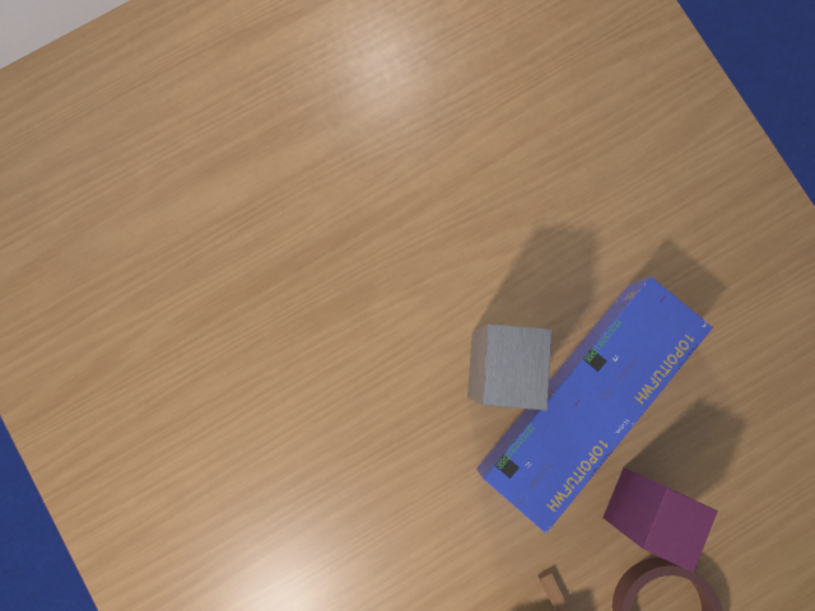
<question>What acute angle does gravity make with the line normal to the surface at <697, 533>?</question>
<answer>Approximately 0 deg.</answer>
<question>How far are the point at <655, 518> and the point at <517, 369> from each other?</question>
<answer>Approximately 16.4 cm.</answer>
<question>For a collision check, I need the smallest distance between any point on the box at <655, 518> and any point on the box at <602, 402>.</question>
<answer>Approximately 3.5 cm.</answer>
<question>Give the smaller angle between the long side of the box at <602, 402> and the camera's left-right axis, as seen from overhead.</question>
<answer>Approximately 49 deg.</answer>
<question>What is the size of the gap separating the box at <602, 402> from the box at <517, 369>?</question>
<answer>Approximately 1.0 cm.</answer>
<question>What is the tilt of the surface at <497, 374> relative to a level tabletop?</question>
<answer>Approximately 0 deg.</answer>
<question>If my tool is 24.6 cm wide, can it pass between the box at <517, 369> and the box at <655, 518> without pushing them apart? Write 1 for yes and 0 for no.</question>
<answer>0</answer>
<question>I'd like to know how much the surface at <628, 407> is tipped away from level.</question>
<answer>Approximately 0 deg.</answer>
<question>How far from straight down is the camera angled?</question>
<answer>Approximately 6 deg.</answer>
